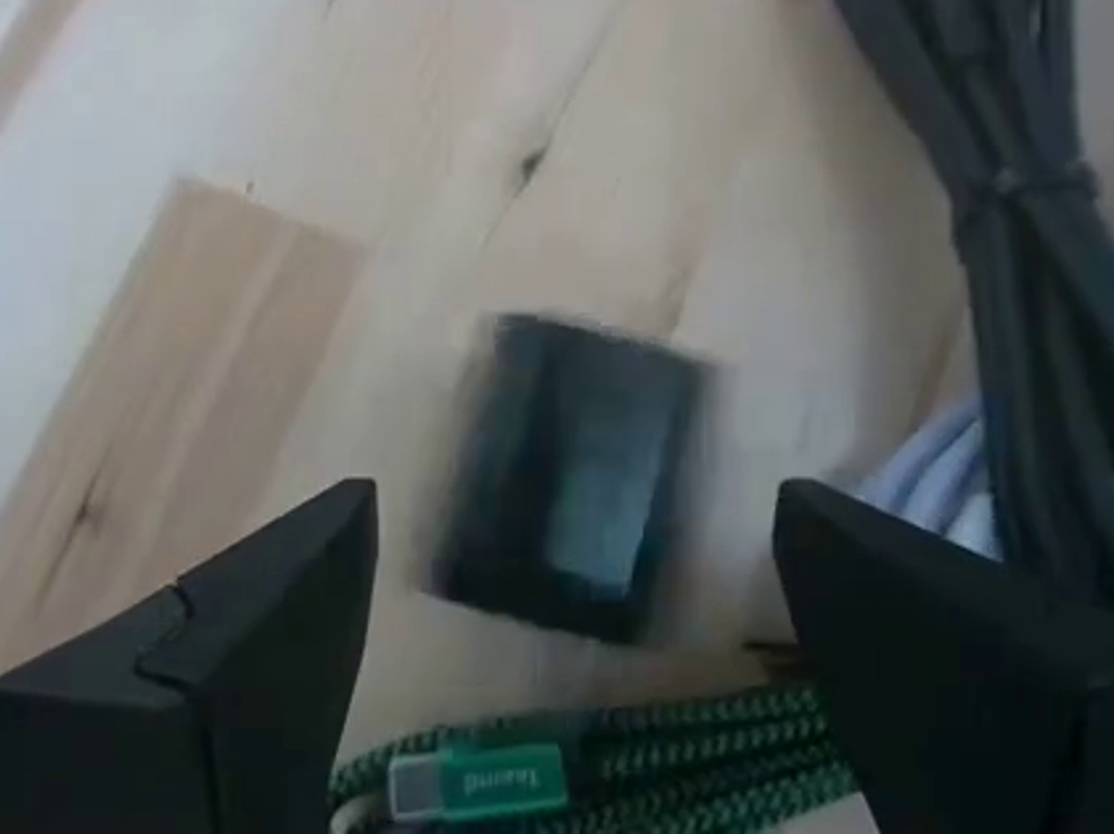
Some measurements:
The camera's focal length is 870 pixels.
<question>Could you tell me the width of the little black block in cm?</question>
<answer>3.7cm</answer>
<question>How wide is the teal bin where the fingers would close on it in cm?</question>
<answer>not in frame</answer>
